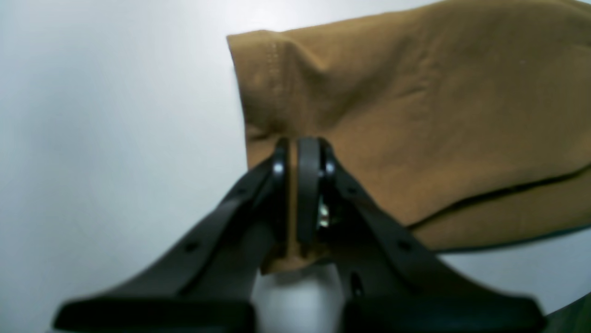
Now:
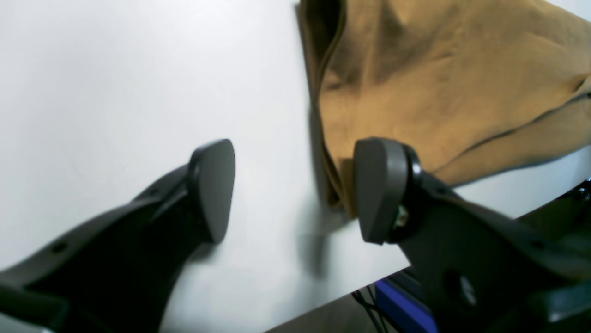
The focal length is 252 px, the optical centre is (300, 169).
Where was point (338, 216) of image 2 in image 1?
[296, 278]
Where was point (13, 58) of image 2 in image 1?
[39, 154]
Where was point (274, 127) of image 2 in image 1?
[218, 189]
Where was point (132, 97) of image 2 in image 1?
[105, 173]
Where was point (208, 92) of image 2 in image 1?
[159, 164]
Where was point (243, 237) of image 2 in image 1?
hidden
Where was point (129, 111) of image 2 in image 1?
[103, 184]
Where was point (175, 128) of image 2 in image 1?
[134, 195]
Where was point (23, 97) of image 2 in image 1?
[43, 179]
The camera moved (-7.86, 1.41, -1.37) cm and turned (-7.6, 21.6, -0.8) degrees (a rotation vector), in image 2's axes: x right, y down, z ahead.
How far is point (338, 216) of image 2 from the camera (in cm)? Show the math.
Same point in image 1: (296, 278)
Lens distortion: small
With the camera's turn undone = (296, 278) rotated by (7.6, -21.6, 0.8) degrees = (197, 246)
Parallax in x = 197 - 338 = -141 px
Pixels from centre = 197 - 300 = -103 px
Depth = (focal length * move right - pixels from centre * move ahead) / parallax = (252 * (-7.86) - (-103) * (-1.37)) / (-141) = (-1980.72 - 141.11) / (-141) = -2121.83 / (-141) = 15.0 cm
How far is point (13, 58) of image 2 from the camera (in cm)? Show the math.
Same point in image 1: (39, 154)
Lens distortion: too large to triangulate
Depth: about 8.2 cm
